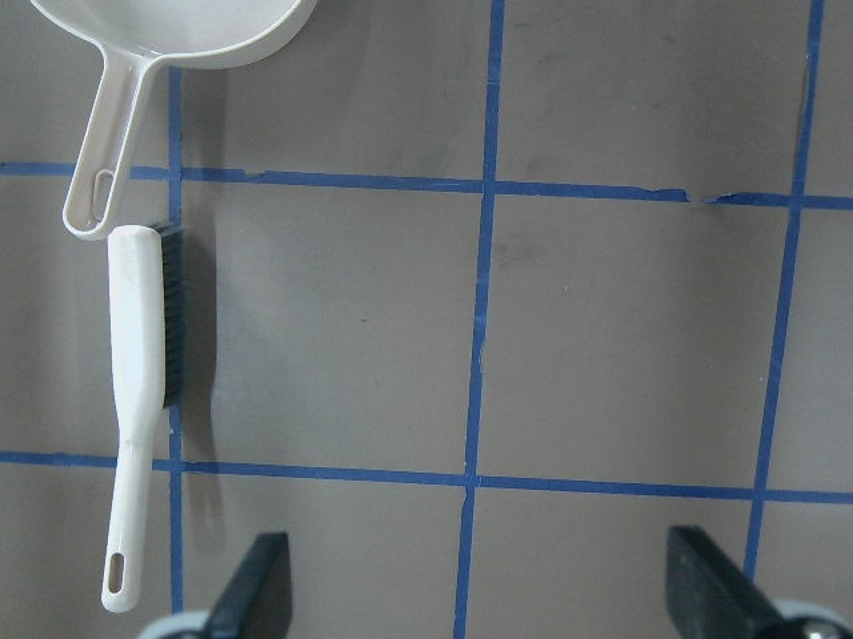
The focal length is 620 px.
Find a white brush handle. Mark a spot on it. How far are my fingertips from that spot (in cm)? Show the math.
Where the fingertips would meet: pixel (476, 546), depth ≈ 16.0 cm
White brush handle: pixel (137, 322), depth ≈ 44.0 cm
Ahead = object depth - fingertip depth = 44.0 - 16.0 = 28.0 cm
Right of the fingertips ≈ -22.3 cm
Down from the fingertips ≈ -5.5 cm
Distance = √(ahead² + right² + down²) = √(28.0² + (-22.3)² + (-5.5)²) = 36.2 cm
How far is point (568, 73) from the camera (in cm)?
46.4
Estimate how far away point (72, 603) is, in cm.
52.9
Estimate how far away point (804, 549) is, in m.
0.512
